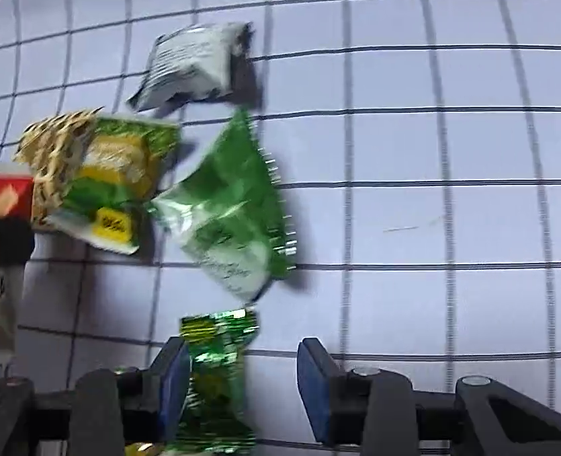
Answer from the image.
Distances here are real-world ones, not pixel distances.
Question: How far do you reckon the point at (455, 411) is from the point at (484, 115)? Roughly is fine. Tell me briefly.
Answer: Best guess: 16 centimeters.

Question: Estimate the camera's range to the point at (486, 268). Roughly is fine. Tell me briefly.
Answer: I'd estimate 19 centimeters.

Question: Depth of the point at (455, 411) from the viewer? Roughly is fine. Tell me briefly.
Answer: Depth: 8 centimeters.

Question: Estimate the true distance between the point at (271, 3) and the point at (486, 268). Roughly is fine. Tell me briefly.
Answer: About 17 centimeters.

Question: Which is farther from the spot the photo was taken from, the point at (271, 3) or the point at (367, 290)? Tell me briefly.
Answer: It would be the point at (271, 3).

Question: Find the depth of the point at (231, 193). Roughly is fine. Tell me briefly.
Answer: Maybe 19 centimeters.

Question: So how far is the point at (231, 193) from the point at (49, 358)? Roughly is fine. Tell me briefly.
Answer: That's roughly 12 centimeters.

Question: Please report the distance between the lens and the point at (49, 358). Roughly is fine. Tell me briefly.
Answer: I'd say 22 centimeters.

